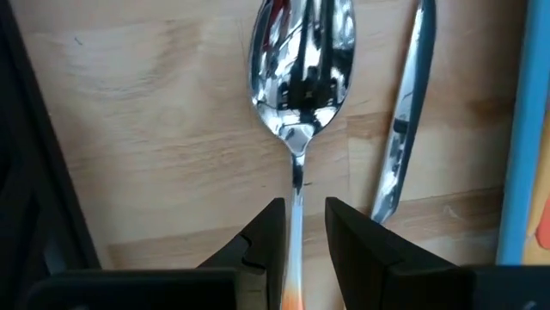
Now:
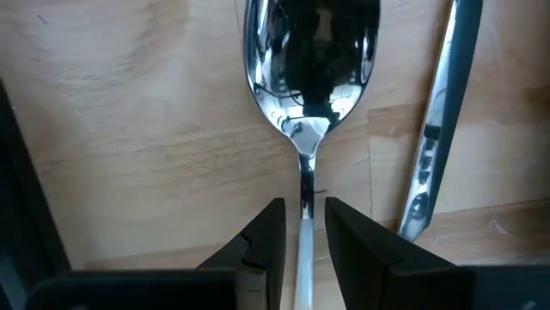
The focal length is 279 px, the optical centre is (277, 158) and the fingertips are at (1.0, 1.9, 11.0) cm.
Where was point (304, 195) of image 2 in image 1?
[295, 187]
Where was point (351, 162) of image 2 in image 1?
[333, 159]
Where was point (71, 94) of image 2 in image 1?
[101, 103]
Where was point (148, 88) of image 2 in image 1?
[166, 98]
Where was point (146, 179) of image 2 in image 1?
[162, 174]
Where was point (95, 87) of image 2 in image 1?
[121, 97]
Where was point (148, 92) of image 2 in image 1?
[166, 101]
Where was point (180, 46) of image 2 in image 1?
[193, 64]
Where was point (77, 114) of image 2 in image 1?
[106, 119]
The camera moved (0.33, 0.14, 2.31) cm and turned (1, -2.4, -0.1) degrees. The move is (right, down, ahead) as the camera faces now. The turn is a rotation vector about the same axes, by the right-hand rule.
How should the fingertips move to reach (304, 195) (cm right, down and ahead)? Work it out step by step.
In image 1: (295, 187)
Lens distortion: small
Without the rotation = (295, 187) rotated by (-1, 2.4, 0.1) degrees = (307, 192)
Parallax in x = 307 - 304 = 3 px, too small to triangulate
Depth by eye ≈ 11.0 cm
Right of the camera = (x - centre x) × depth / focal length = (304 - 277) × 11.0 / 279 = 1.1 cm
Down from the camera = (y - centre y) × depth / focal length = (195 - 158) × 11.0 / 279 = 1.5 cm
From the fingertips = (right, down, depth) - fingertips = (1.1, 1.5, 11.0) - (1.0, 1.9, 11.0) = (0.1, -0.4, 0.0) cm
Between the fingers? yes
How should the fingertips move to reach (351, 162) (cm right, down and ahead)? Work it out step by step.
In image 1: (333, 159)
Lens distortion: small
Without the rotation = (333, 159) rotated by (-1, 2.4, 0.1) degrees = (345, 164)
Parallax in x = 345 - 351 = -6 px, too small to triangulate
Depth by eye ≈ 10.9 cm
Right of the camera = (x - centre x) × depth / focal length = (351 - 277) × 10.9 / 279 = 2.9 cm
Down from the camera = (y - centre y) × depth / focal length = (162 - 158) × 10.9 / 279 = 0.2 cm
From the fingertips = (right, down, depth) - fingertips = (2.9, 0.2, 10.9) - (1.0, 1.9, 11.0) = (1.9, -1.7, -0.1) cm
Between the fingers? maybe
